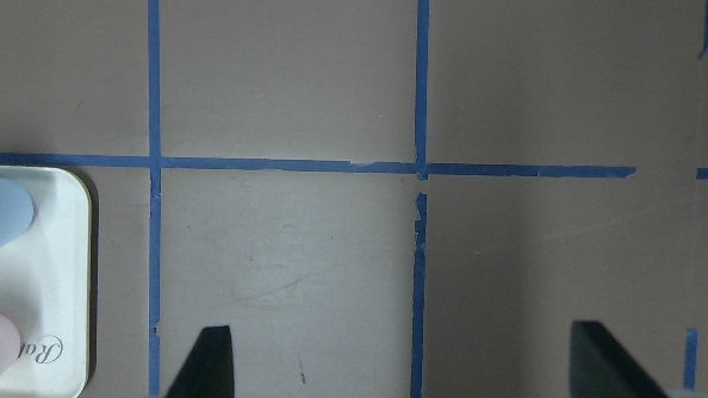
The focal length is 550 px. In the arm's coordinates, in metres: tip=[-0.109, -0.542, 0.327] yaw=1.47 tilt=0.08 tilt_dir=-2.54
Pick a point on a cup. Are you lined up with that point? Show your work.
Cup: at (0, 203)
Going straight down, the gripper lands at: (388, 184)
Gap right in the image: about -0.324 m
Gap up in the image: about -0.010 m
Image right, in the arm's axes = (cos(yaw), sin(yaw)) = (cos(1.47), sin(1.47)) = (0.101, 0.995)
Image up, in the arm's axes = (-sin(yaw), cos(yaw)) = (-0.995, 0.101)
Move = gap right * image right + gap up * image up = -0.324 * (0.101, 0.995) + (-0.010) * (-0.995, 0.101) = (-0.023, -0.323) m
New position = tip + move = (-0.109, -0.542) + (-0.023, -0.323) = (-0.132, -0.865) m
Distance to move = sqrt((-0.023)^2 + (-0.323)^2) = 0.324 m
Lined up (within 0.02 m)? 0.324 >= 0.02, so no
